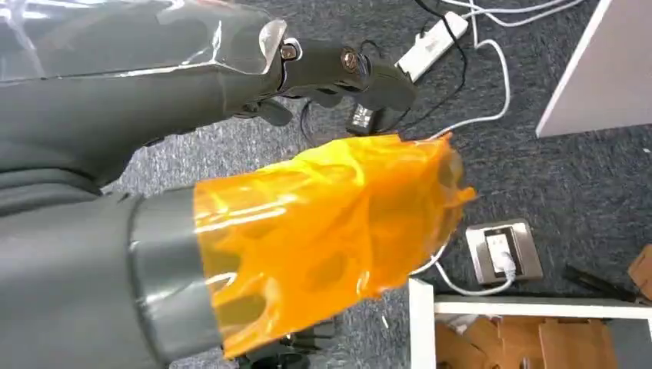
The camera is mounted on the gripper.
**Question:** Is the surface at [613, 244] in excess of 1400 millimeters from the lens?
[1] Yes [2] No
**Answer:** 2

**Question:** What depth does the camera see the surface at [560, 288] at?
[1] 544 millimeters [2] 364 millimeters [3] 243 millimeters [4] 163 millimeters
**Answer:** 1

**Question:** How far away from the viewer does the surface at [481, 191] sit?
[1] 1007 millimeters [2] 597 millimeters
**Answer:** 2

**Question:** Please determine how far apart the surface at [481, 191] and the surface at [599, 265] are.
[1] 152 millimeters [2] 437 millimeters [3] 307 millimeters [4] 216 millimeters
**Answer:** 4

